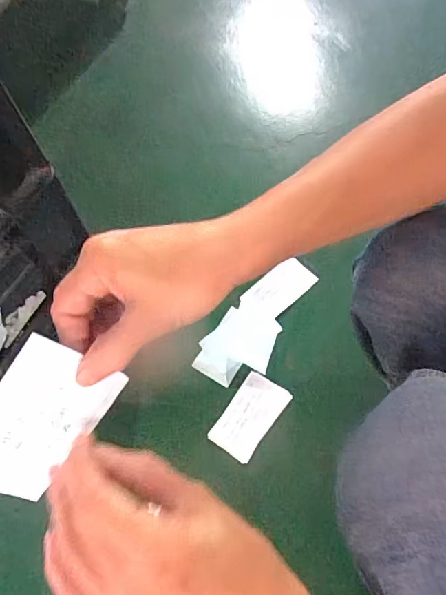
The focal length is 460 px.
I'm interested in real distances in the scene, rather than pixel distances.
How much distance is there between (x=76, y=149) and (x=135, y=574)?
887 millimetres

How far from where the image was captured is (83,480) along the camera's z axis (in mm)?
209

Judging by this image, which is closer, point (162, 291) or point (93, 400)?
point (162, 291)

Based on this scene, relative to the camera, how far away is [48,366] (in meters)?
0.254

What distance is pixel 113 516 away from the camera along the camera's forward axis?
0.195 meters

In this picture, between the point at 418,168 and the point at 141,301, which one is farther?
the point at 418,168

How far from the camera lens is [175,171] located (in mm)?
1020

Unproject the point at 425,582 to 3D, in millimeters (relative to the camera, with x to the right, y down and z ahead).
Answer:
(91, 129, 201)

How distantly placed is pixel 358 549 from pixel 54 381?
18.6 cm

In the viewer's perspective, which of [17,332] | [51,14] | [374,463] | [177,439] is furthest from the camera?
[51,14]

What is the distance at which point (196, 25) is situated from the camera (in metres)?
0.993

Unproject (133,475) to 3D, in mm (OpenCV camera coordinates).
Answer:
(-43, 86, 221)

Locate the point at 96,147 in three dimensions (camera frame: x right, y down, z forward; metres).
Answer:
(-0.251, -0.298, 0.943)

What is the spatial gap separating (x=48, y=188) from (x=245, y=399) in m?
0.364

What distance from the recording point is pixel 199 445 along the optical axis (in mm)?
582

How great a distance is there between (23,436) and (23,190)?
189mm

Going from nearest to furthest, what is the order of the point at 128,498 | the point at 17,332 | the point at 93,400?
the point at 128,498, the point at 93,400, the point at 17,332

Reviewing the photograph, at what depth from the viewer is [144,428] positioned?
59.0cm

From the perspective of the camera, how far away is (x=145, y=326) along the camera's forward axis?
0.791 ft

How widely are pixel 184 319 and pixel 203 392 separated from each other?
396mm

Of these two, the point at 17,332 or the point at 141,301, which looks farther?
the point at 17,332

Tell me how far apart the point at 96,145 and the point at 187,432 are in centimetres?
62.3

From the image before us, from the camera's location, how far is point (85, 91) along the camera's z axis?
3.033ft
